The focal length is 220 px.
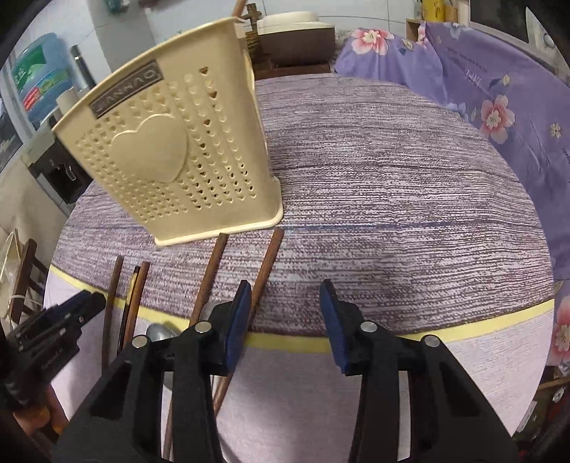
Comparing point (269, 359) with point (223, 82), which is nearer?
point (223, 82)

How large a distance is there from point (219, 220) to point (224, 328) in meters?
0.111

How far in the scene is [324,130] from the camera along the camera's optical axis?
258mm

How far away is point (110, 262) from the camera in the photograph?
0.638 ft

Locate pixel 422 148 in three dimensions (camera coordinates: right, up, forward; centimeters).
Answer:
(16.4, 9.8, 21.3)

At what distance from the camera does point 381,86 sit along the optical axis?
327 millimetres

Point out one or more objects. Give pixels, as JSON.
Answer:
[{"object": "floral purple cloth", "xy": [499, 93]}]

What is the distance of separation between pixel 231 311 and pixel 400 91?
0.434 metres

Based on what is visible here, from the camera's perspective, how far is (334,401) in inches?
3.95

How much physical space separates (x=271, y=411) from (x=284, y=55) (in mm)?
742

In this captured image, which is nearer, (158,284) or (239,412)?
(239,412)

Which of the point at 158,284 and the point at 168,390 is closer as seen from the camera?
the point at 168,390

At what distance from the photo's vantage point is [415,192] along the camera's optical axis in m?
0.179

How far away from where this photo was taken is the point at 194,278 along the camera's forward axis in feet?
0.548

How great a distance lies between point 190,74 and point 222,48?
0.020 meters

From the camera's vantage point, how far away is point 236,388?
0.113 meters

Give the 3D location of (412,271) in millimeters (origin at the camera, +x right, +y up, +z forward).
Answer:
(92, -30, 139)

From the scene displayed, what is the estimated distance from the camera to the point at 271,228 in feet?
0.603
